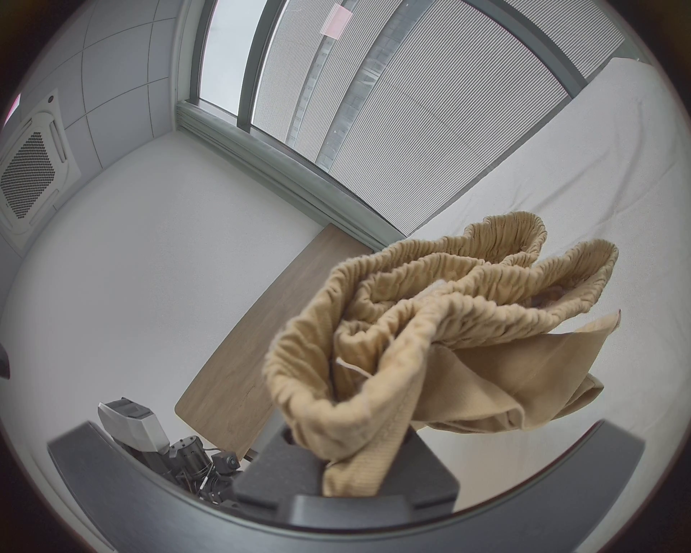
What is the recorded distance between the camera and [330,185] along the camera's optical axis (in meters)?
1.156

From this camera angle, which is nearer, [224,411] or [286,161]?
[224,411]

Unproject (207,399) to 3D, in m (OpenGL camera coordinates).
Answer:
(-0.638, -0.567, -0.655)

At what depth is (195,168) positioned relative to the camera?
1137 millimetres

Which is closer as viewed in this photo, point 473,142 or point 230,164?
point 473,142

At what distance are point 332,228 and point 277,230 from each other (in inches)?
15.48

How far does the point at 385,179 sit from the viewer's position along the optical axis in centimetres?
106.0

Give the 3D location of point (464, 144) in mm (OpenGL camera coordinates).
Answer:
(593, 658, -700)

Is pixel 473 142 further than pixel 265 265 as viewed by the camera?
No

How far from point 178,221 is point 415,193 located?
1.529 metres

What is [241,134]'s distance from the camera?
3.485ft

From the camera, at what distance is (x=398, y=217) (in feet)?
3.895

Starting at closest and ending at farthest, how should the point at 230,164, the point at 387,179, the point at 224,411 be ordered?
1. the point at 224,411
2. the point at 387,179
3. the point at 230,164

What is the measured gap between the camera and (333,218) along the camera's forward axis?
1288mm

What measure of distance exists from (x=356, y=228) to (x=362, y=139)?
0.578 metres

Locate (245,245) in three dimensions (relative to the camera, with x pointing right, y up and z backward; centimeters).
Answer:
(-63.1, 20.2, -109.6)

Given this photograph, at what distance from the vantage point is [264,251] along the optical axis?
1133 millimetres

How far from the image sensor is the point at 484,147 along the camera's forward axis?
2.136 ft

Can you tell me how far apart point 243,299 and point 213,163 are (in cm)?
123.7

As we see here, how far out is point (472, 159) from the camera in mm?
724

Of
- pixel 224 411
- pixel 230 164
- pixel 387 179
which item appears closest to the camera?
pixel 224 411

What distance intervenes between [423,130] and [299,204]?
955 millimetres

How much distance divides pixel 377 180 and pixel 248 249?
92.6cm
